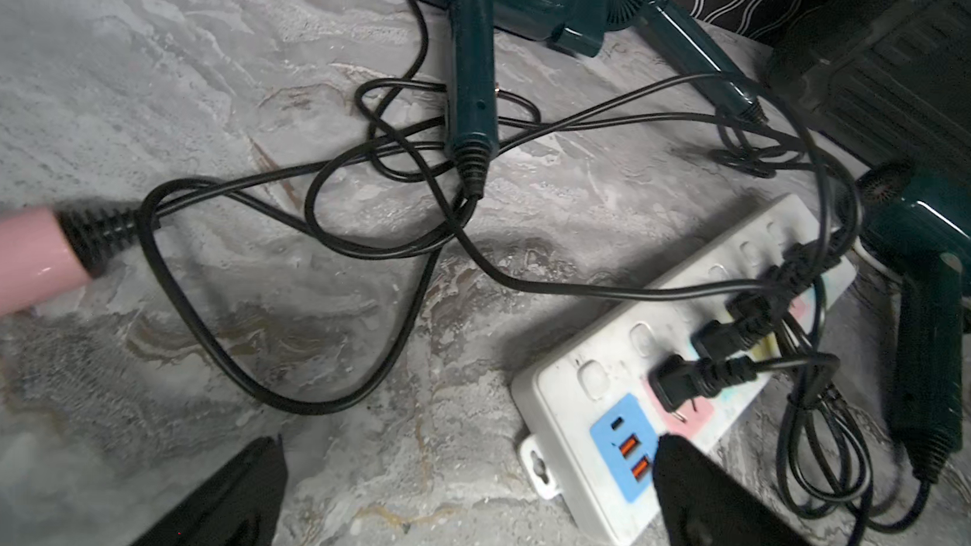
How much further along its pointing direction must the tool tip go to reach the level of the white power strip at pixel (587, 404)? Approximately 7.3 centimetres
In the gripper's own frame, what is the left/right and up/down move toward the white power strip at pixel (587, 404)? Right: 5.6 centimetres, then down: 6.5 centimetres
